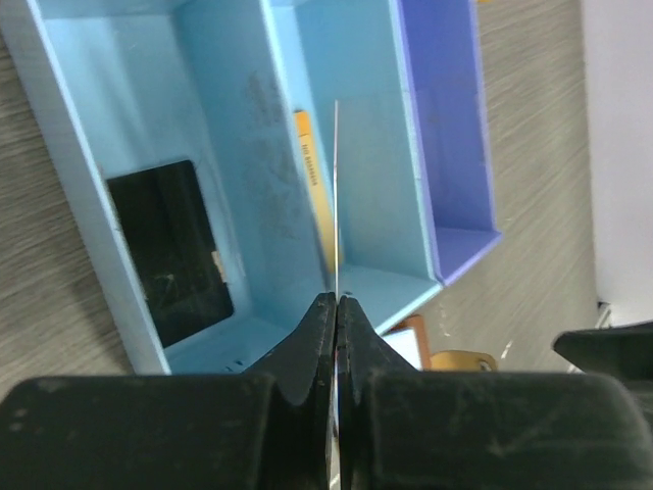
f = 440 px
Find a black card. Give the pixel, then the depth in mm.
[169, 250], 214 millimetres
